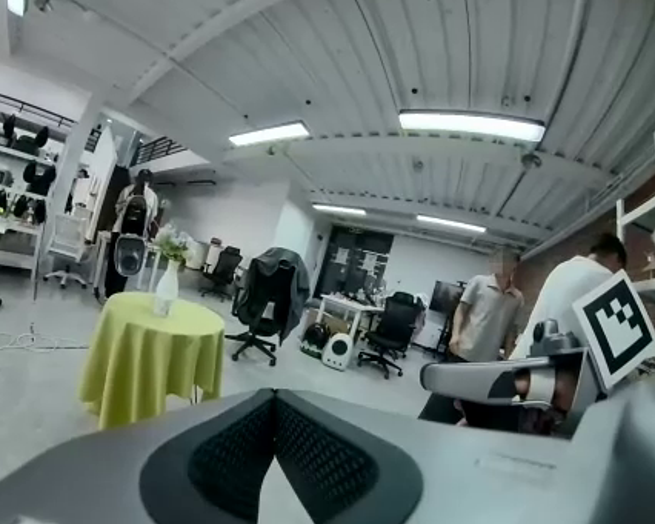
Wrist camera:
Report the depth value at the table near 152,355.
0.58 m or so.
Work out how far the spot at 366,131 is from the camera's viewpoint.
Looks like 2.79 m.
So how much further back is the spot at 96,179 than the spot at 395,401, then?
It's 1.48 m farther away.
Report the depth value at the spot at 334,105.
Close to 2.42 m.
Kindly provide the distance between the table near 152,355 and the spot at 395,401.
Looks like 2.35 m.
